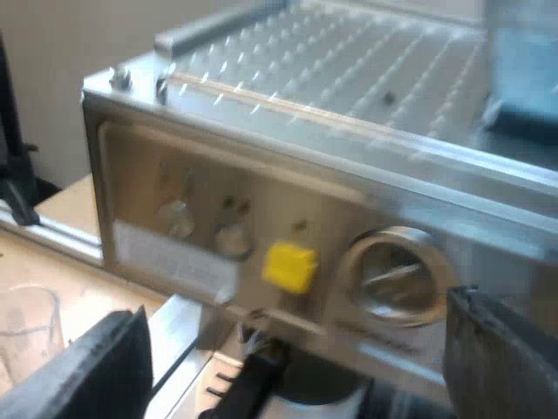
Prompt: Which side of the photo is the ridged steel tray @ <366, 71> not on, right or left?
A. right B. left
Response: B. left

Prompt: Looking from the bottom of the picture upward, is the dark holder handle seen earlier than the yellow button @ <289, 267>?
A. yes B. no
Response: A. yes

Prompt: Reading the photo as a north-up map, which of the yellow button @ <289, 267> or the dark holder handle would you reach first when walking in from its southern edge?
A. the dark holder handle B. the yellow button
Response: A. the dark holder handle

